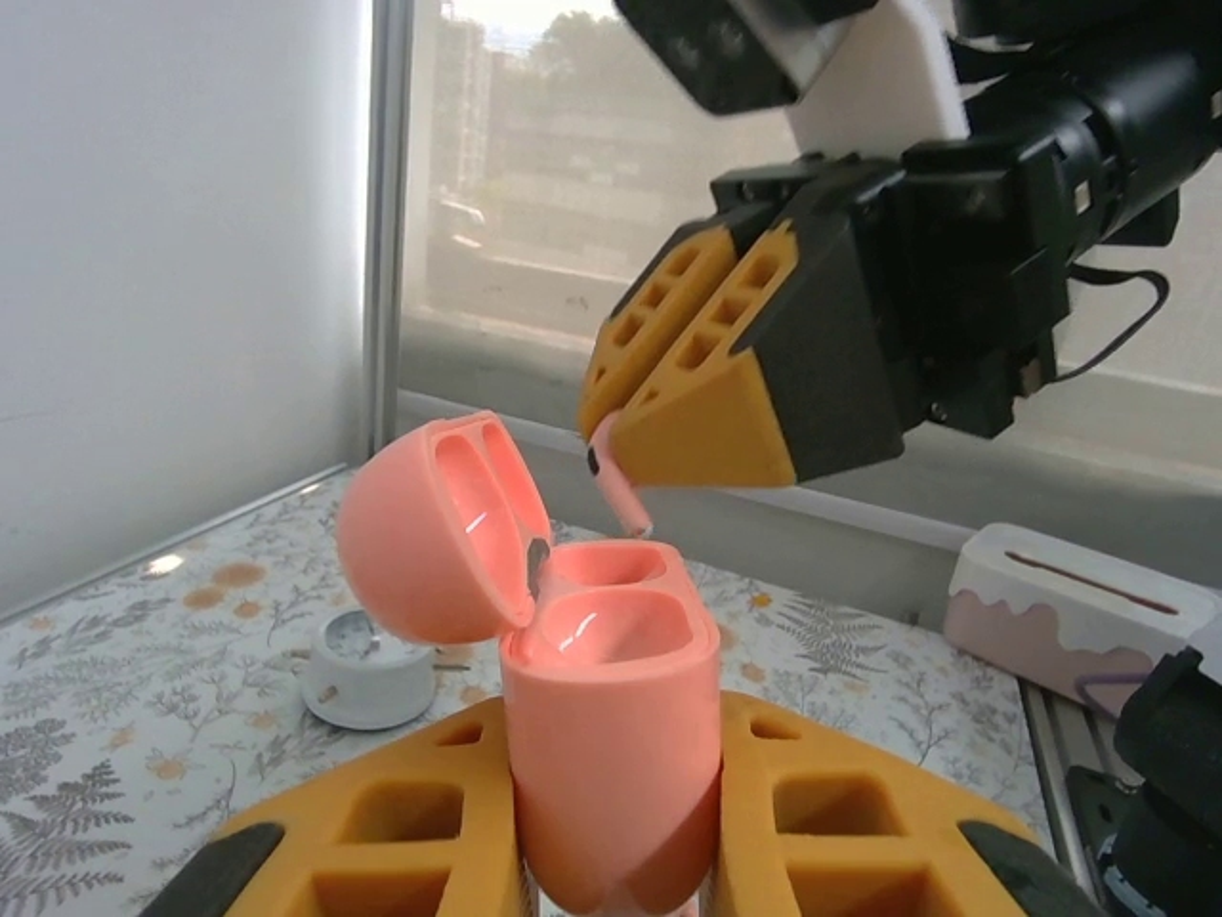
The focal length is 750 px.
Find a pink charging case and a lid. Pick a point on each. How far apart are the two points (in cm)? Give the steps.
Pink charging case: at (604, 625), depth: about 7.2 cm
Lid: at (443, 526), depth: about 6.3 cm
Difference across the image: about 1.7 cm
Depth difference = 7.2 - 6.3 = 0.9 cm
Distance = sqrt(difference across the image^2 + depth difference^2) = sqrt(1.7^2 + 0.9^2) = 1.9 cm
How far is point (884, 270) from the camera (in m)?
0.170
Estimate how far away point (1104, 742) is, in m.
0.572
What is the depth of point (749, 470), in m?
0.168
